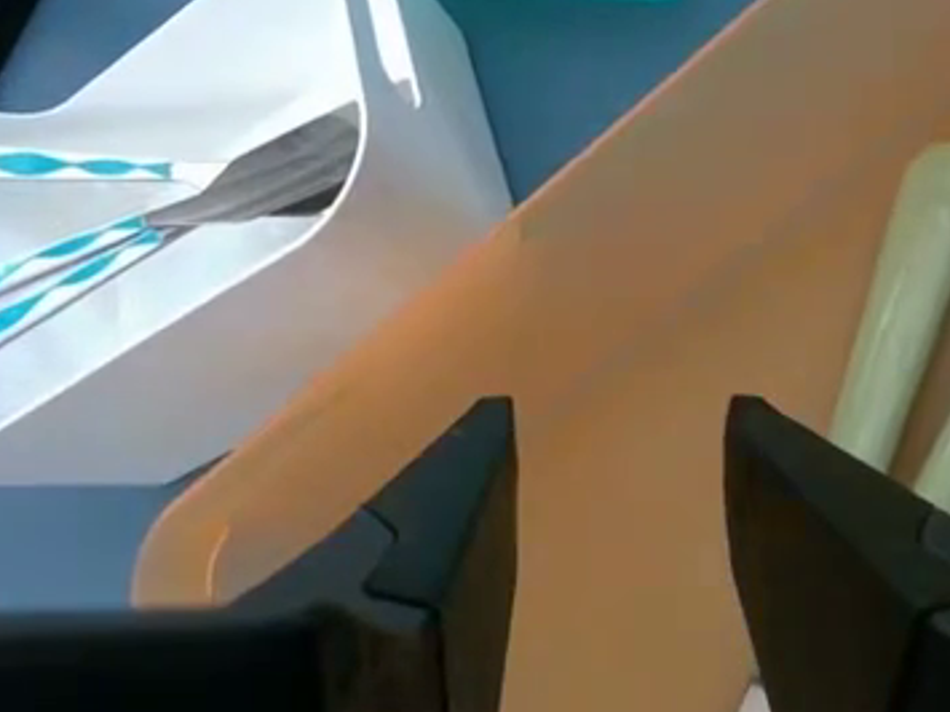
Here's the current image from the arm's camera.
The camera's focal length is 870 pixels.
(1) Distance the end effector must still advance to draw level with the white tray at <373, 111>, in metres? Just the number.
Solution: 0.100
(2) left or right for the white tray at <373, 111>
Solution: left
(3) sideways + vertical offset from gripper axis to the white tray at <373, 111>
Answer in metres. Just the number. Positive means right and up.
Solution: (-0.049, 0.025)
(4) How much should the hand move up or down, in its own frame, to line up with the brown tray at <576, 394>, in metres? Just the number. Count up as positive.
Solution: -0.055
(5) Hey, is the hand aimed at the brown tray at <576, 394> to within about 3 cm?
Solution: No
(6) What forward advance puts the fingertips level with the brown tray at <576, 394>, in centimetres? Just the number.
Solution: 11.7
